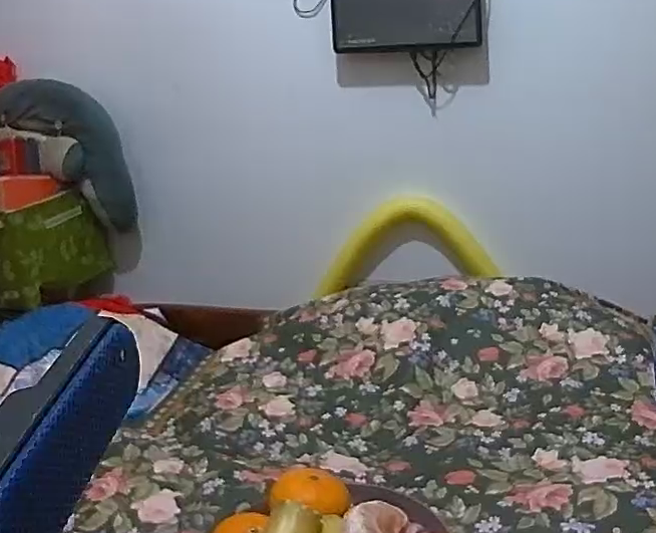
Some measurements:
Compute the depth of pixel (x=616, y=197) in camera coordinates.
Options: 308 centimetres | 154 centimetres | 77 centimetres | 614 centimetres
154 centimetres
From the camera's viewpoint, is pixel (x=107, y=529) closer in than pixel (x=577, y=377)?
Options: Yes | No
Yes
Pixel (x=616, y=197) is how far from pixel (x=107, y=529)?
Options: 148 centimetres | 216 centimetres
148 centimetres
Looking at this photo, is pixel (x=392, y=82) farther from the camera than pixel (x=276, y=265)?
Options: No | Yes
No
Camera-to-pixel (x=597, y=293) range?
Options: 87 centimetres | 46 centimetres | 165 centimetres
165 centimetres
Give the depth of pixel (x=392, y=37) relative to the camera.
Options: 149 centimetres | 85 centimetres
149 centimetres
